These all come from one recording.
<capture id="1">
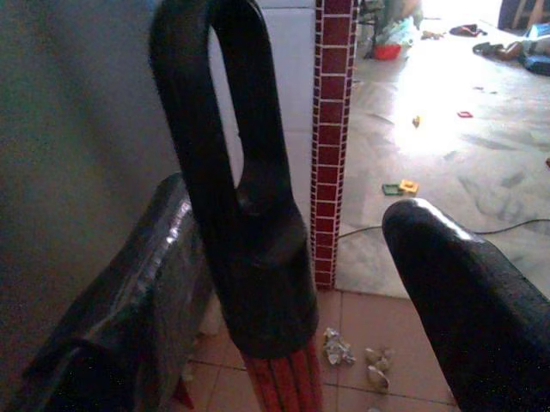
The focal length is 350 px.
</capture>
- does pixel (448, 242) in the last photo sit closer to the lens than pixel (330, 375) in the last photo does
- Yes
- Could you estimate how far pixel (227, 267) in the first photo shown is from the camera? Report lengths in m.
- About 0.071 m
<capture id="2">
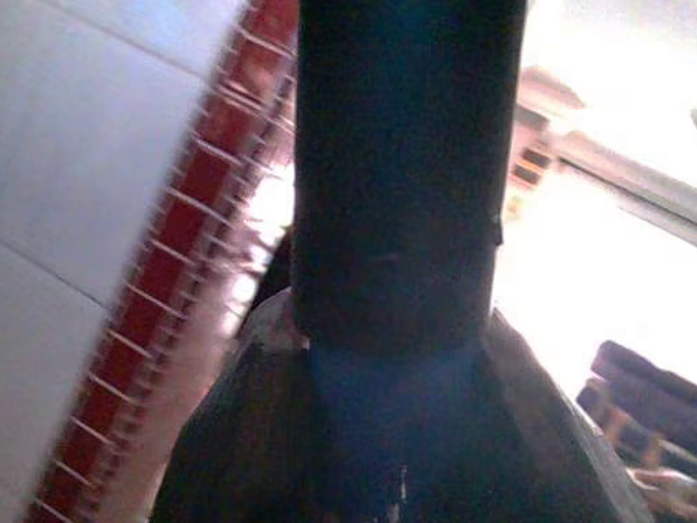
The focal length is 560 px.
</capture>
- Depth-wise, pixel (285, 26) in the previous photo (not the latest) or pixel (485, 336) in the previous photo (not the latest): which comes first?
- Pixel (485, 336) in the previous photo (not the latest)
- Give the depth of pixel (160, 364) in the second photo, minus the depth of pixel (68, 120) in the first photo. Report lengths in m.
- 0.092 m
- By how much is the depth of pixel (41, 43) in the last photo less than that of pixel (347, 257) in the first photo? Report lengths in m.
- 0.576 m
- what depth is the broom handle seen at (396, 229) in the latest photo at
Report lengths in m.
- About 0.062 m
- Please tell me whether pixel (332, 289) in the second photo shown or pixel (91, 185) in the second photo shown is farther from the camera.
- Pixel (91, 185) in the second photo shown
